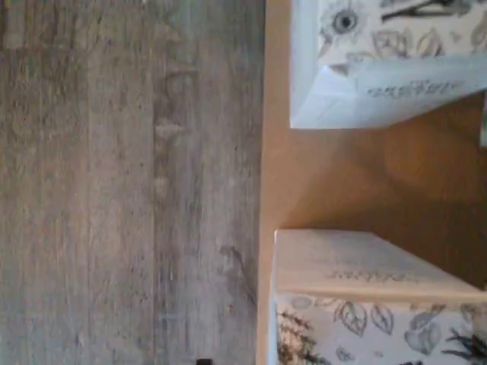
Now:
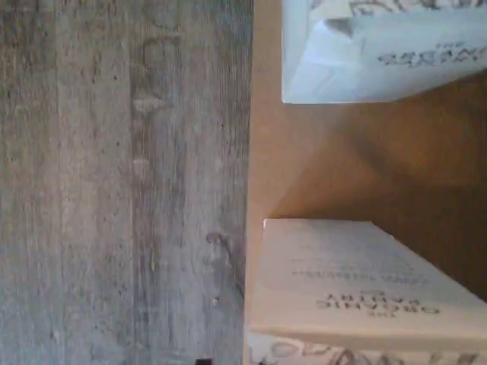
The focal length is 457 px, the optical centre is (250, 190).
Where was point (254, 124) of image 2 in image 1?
[265, 146]
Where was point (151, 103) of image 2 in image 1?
[172, 129]
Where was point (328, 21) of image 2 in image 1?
[330, 66]
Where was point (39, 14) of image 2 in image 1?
[72, 51]
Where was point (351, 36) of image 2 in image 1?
[347, 76]
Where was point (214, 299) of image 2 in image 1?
[228, 306]
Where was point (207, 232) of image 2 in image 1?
[221, 244]
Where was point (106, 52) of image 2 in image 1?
[132, 84]
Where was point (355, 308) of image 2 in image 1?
[355, 279]
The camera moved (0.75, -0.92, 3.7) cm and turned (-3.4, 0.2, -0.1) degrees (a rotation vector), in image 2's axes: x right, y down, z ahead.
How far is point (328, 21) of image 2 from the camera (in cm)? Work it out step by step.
Match in image 1: (330, 66)
Lens distortion: small
Without the rotation = (330, 66) rotated by (3.4, -0.2, 0.1) degrees = (330, 37)
Disparity in y = 37 − 21 = 16 px
Pixels from centre = 37 − 190 = -153 px
Depth = (focal length × move down − pixels from centre × move ahead) ÷ disparity = (457 × (-0.92) − (-153) × 3.7) ÷ 16 = (-420.44 − (-566.1)) ÷ 16 = 145.66 ÷ 16 = 9.1 cm
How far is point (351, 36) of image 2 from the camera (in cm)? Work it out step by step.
Match in image 1: (347, 76)
Lens distortion: small
Without the rotation = (347, 76) rotated by (3.4, -0.2, 0.1) degrees = (347, 47)
Disparity in y = 47 − 36 = 11 px
Pixels from centre = 47 − 190 = -143 px
Depth = (focal length × move down − pixels from centre × move ahead) ÷ disparity = (457 × (-0.92) − (-143) × 3.7) ÷ 11 = (-420.44 − (-529.1)) ÷ 11 = 108.66 ÷ 11 = 9.9 cm
